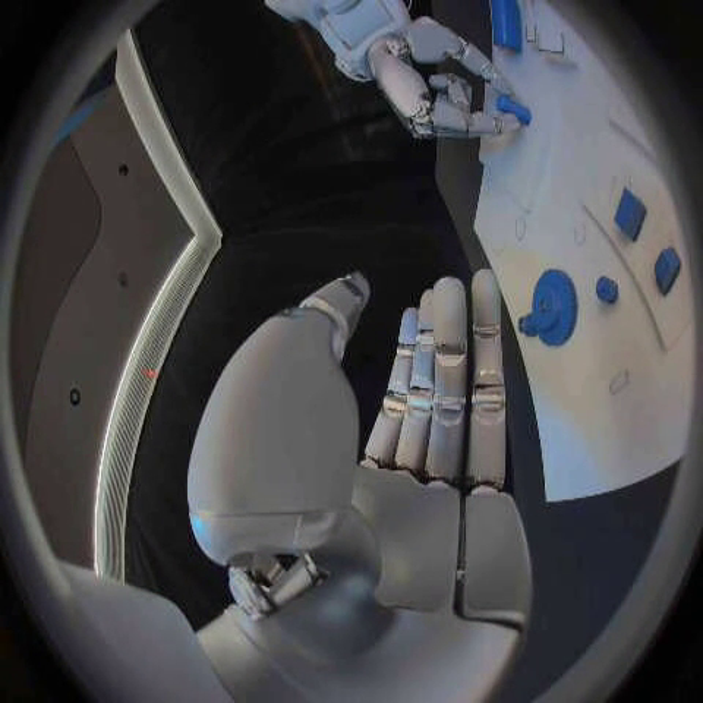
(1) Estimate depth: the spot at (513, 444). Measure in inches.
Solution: 9 in
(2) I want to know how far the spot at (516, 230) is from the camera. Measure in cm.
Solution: 19 cm
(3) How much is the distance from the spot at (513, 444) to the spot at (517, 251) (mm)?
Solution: 219 mm
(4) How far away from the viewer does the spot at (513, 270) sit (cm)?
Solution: 21 cm
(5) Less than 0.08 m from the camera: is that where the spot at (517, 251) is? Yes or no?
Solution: No
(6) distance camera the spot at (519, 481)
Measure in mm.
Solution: 198 mm
